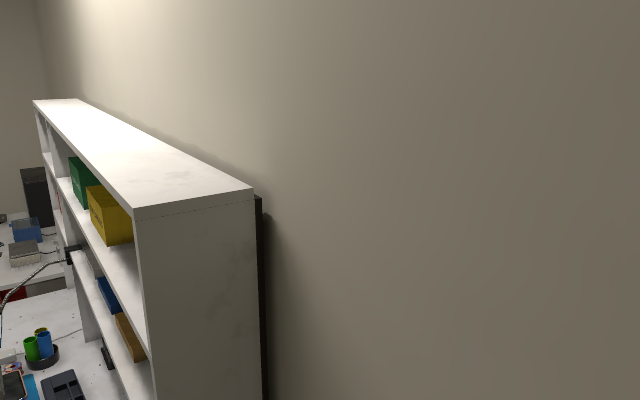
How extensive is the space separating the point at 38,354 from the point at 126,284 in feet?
3.529

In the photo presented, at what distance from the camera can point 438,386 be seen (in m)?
0.438

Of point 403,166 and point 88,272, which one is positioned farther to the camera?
point 88,272

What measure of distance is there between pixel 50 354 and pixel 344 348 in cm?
147.0

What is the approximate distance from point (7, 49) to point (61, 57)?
0.957m

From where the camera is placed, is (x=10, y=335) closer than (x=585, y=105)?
No

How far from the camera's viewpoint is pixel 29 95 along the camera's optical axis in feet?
10.049

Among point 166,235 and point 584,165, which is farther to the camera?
point 166,235

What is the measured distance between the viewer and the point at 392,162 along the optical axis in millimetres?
438

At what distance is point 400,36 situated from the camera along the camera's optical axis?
0.402m

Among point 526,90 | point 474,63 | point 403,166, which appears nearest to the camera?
point 526,90

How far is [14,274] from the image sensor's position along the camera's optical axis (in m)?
2.178

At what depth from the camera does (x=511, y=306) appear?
35.5cm

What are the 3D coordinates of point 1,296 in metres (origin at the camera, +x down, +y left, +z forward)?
(0.630, 2.079, 2.924)

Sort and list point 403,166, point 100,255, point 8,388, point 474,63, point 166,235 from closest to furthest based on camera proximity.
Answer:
point 474,63 < point 403,166 < point 166,235 < point 100,255 < point 8,388

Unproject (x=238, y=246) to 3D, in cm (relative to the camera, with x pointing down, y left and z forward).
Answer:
(6.9, 12.0, 66.1)

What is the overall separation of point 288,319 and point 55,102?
5.246 ft

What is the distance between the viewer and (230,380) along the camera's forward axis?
0.716 metres

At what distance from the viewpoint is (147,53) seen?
3.452 ft

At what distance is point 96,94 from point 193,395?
1.381 metres

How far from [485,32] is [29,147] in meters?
3.549

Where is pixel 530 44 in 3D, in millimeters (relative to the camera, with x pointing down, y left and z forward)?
(-107, -144, 307)

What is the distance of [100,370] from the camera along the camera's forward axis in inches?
62.18
